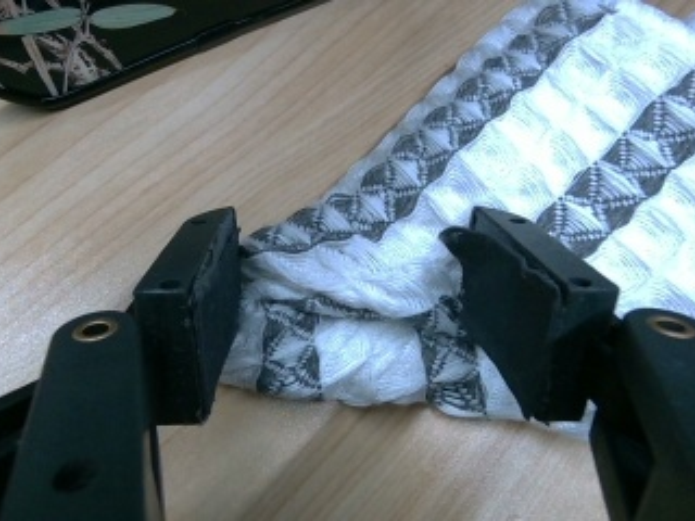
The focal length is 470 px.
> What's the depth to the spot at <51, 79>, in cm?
I'd say 11.0 cm.
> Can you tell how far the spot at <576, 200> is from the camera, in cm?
The depth is 12.3 cm.
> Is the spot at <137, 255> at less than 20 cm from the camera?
yes
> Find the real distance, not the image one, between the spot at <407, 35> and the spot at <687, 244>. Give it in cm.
Looks like 9.7 cm.
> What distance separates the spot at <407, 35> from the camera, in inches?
5.8 in.
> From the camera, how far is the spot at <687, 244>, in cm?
Maybe 12.2 cm.
